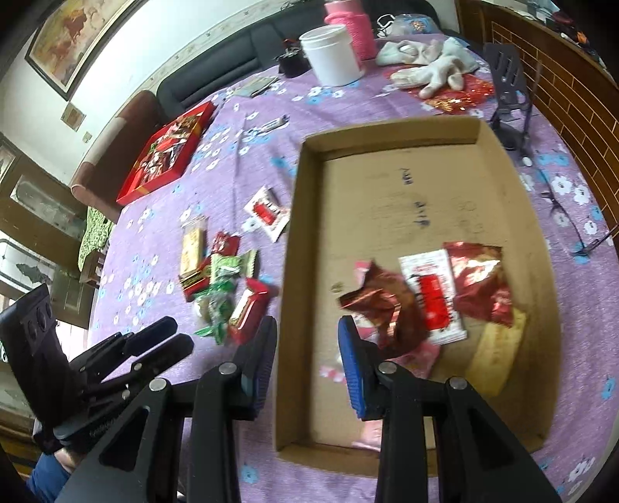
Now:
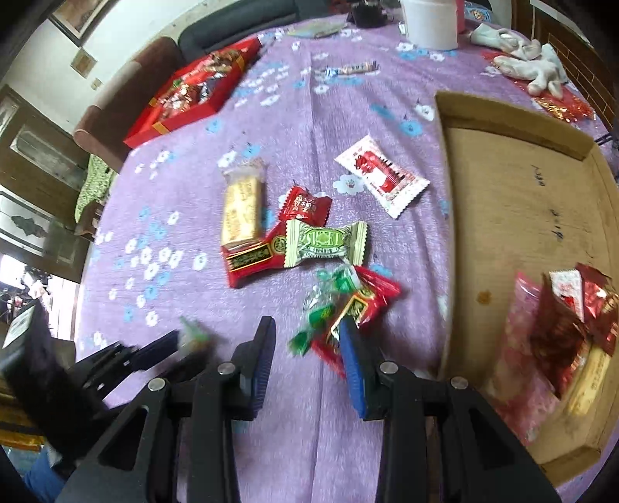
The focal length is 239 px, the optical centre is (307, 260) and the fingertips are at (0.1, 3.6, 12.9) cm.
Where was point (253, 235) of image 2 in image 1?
[196, 266]
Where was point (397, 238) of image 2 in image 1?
[276, 256]
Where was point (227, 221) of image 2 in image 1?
[183, 259]
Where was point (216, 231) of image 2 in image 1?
[179, 266]
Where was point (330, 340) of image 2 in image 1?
[233, 326]
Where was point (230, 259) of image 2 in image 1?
[182, 283]
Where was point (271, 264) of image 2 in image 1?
[203, 284]
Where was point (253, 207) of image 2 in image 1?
[197, 248]
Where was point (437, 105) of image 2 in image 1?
[307, 149]
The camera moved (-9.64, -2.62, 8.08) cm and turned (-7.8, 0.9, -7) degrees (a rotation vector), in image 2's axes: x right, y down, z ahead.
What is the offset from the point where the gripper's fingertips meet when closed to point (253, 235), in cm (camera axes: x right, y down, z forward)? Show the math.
Same point in image 1: (196, 266)
Lens distortion: too large to triangulate
Depth by eye: about 18.7 cm
Right of the camera: about -4.4 cm
Down from the camera: about -2.0 cm
From the fingertips = (right, down, depth) - fingertips = (-4.4, -2.0, 18.7) - (0.1, 3.6, 12.9) = (-4.5, -5.6, 5.8) cm
Between the fingers? no
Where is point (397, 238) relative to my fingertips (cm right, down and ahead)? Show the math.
Same point in image 1: (276, 256)
Lens distortion: small
With the camera's turn undone = (276, 256) rotated by (7.8, -0.9, 7) degrees = (274, 219)
Parallax in x = 274 - 397 = -123 px
Pixels from centre = 274 - 307 = -33 px
Depth = (focal length * move right - pixels from centre * move ahead) / parallax = (239 * (-9.64) - (-33) * 8.08) / (-123) = (-2303.96 - (-266.64)) / (-123) = -2037.32 / (-123) = 16.6 cm
Right of the camera: about 6.5 cm
Down from the camera: about -1.5 cm
From the fingertips = (right, down, depth) - fingertips = (6.5, -1.5, 16.6) - (0.1, 3.6, 12.9) = (6.4, -5.1, 3.7) cm
Between the fingers? no
